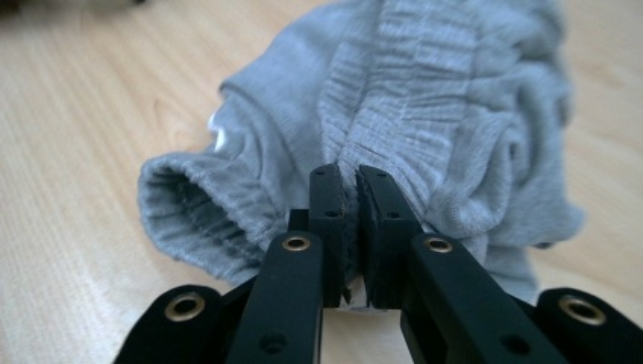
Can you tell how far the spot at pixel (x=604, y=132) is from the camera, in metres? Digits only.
0.225
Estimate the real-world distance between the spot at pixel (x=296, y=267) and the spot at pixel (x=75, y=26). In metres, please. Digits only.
0.290
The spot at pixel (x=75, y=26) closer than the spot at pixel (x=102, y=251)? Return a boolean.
false
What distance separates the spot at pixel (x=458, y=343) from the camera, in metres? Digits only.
0.051
